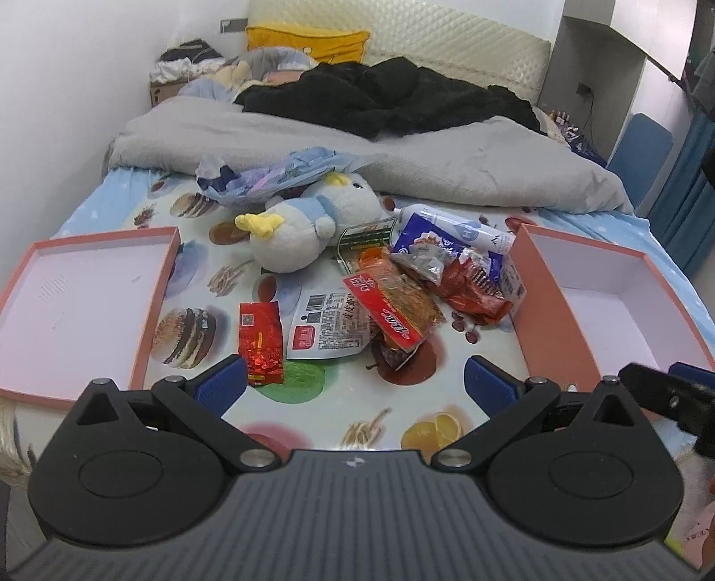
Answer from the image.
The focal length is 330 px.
1. How much is the distance from the surface at (180,304) to the surface at (312,39)? In cm, please.
Looks like 163.1 cm.
2. Tell me the distance from the camera to the surface at (363,16). In cm, please.
141.5 cm from the camera.
3. From where this photo was taken, how far away is the surface at (312,39)? In cm, please.
Roughly 140.8 cm from the viewpoint.
